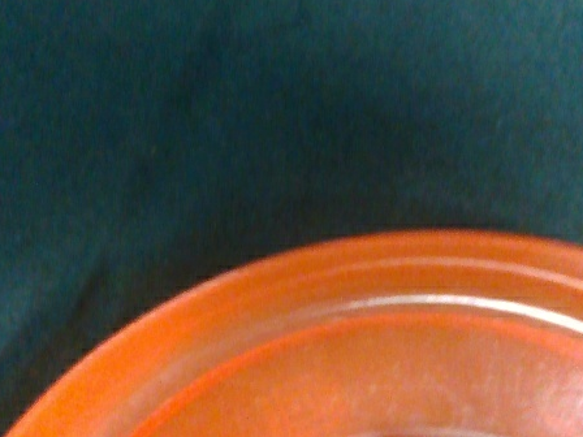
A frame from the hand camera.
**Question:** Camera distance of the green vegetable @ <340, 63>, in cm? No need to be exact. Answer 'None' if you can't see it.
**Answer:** None

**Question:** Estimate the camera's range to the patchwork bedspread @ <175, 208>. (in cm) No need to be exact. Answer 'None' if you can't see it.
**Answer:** None

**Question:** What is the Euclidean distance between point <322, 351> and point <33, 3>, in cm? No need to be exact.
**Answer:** About 9 cm.

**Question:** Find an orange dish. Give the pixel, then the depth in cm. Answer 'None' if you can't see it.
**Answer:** <293, 351>, 15 cm

